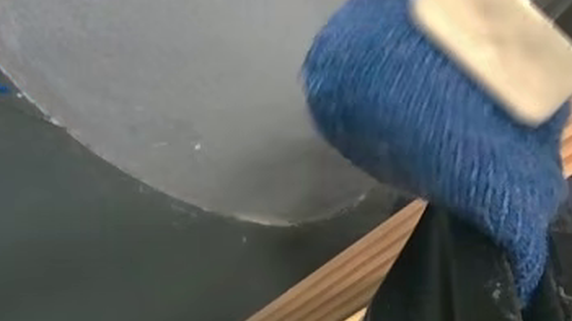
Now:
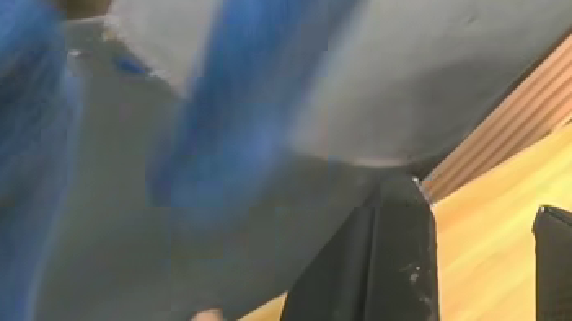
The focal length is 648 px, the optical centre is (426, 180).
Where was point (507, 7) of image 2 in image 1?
hidden
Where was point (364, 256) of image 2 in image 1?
on the gripper
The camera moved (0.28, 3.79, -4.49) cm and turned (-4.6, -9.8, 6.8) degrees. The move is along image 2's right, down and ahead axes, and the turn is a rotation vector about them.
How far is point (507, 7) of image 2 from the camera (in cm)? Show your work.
Match in image 1: hidden, so can't triangulate
Estimated depth ≈ 90.5 cm
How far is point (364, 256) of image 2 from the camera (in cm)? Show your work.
Match in image 1: it moves with the camera, so can't triangulate
Estimated depth ≈ 7.6 cm
